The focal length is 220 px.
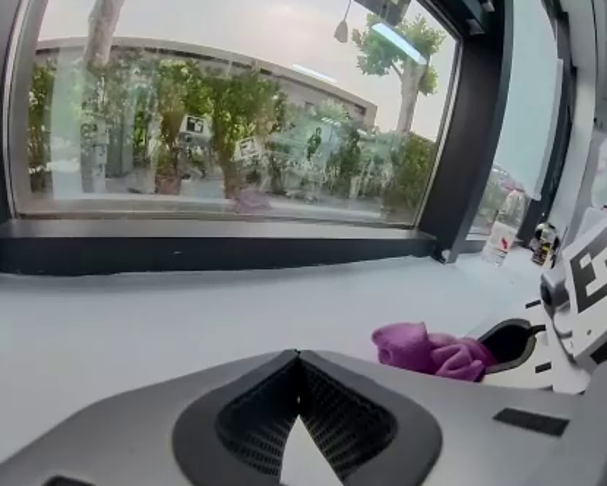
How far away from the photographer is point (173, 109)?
26.5 centimetres

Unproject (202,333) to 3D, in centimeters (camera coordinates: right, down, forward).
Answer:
(-9.8, 8.8, 19.5)

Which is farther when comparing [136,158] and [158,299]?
[136,158]

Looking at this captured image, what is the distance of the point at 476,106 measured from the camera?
419 millimetres

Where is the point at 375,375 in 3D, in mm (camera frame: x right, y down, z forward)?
(27, 49, 73)

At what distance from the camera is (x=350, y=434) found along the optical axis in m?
0.06

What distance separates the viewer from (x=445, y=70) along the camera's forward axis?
0.45m

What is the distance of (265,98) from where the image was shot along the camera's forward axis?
31.8 cm

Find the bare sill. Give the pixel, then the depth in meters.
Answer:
(119, 327), 0.165 meters

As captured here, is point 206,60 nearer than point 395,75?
Yes

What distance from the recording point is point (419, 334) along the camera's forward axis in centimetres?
17.1

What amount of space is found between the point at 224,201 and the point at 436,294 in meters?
0.41

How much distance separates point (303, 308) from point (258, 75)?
355 millimetres

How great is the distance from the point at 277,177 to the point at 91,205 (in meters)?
0.31

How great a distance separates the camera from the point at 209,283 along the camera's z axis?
0.860 feet

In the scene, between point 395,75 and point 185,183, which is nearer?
point 185,183

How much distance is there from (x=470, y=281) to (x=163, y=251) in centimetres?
61.7

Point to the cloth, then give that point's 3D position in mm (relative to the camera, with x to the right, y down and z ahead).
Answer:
(427, 350), at (105, 90, 162)

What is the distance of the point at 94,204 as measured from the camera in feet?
0.82
